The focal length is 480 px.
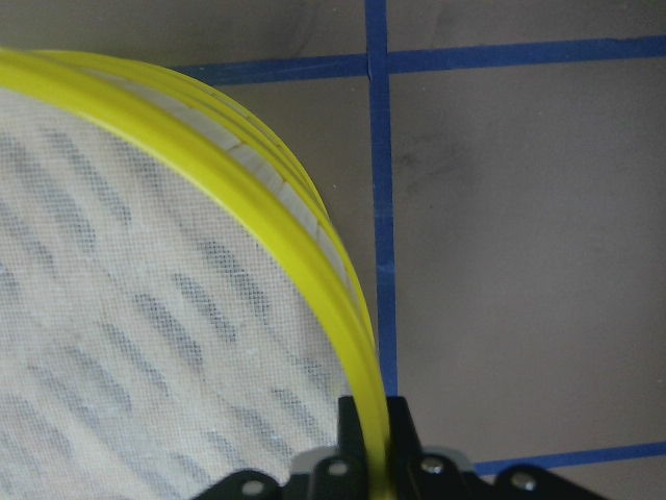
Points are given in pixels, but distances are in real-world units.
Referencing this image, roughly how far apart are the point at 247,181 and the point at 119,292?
96 mm

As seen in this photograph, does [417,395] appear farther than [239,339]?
Yes

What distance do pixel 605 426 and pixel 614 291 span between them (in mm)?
90

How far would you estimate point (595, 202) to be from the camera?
0.258m

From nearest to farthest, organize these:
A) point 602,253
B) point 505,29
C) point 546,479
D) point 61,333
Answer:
point 546,479 < point 61,333 < point 505,29 < point 602,253

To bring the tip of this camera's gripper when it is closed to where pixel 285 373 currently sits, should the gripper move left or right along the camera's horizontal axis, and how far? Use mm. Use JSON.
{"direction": "left", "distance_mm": 30}

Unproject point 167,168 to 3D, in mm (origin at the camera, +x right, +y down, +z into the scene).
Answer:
(-53, -24, 148)

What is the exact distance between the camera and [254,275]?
163 millimetres

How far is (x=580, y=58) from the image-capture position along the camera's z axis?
237 mm

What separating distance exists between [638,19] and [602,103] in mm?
42

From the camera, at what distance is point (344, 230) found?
0.830ft

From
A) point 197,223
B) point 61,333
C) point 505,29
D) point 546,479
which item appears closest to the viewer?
point 546,479

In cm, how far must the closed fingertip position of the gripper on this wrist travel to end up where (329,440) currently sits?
2.4

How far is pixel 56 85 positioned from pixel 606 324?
28.9 centimetres

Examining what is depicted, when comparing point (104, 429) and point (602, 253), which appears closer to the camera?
point (104, 429)

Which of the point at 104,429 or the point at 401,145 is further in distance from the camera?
the point at 401,145

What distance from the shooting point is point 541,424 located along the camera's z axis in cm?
29.4

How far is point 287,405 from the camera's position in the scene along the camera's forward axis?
0.176m

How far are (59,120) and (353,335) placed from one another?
0.109 meters

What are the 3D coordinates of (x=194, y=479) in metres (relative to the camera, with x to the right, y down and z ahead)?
(-0.058, 0.092, 0.190)

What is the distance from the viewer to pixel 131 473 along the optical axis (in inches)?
7.54

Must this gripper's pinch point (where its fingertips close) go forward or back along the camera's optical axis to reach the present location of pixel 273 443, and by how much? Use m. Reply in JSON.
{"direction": "forward", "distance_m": 0.023}

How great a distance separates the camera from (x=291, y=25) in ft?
0.737

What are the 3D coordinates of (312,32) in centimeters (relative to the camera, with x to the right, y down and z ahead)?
(-1.2, -10.1, 22.6)

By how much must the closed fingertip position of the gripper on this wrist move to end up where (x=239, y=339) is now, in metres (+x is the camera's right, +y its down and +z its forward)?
(-0.047, -0.027, 0.013)

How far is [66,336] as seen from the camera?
7.17 inches

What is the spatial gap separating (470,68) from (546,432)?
22.0 centimetres
